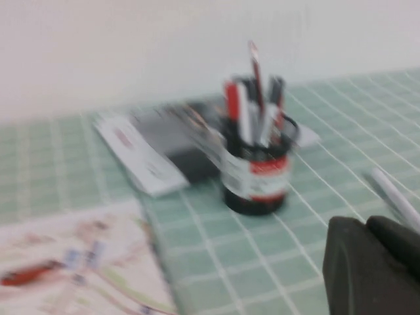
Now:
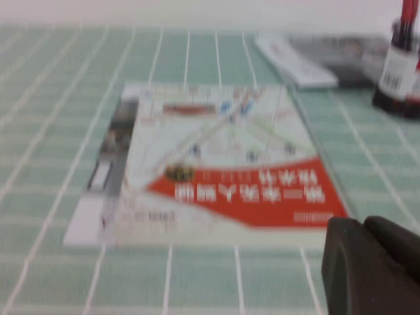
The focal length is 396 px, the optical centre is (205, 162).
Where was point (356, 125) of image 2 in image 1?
[211, 237]
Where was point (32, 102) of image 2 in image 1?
out of view
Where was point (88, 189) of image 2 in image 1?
out of view
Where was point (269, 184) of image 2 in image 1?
out of view
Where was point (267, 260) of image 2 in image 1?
out of view
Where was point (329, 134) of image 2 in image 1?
[186, 260]
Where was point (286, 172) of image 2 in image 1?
out of view
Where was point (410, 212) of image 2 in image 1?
out of view
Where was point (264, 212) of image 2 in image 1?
out of view
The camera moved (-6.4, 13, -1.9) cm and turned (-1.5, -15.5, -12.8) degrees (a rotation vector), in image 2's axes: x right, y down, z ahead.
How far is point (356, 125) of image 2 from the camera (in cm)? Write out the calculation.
In image 1: (211, 237)
Lens distortion: small
With the camera's turn undone = (211, 237) rotated by (1.5, 15.5, 12.8) degrees = (304, 241)
Parallax in y = 241 − 125 = 116 px
Pixels from centre = 241 − 162 = 79 px
Depth = (focal length × move down − pixels from centre × move ahead) ÷ parallax = (396 × 13 − 79 × (-1.9)) ÷ 116 = (5148 − (-150.1)) ÷ 116 = 5298.1 ÷ 116 = 45.7 cm
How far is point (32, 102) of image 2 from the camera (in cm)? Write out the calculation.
In image 1: out of view, so can't triangulate
Depth ≈ 49.4 cm
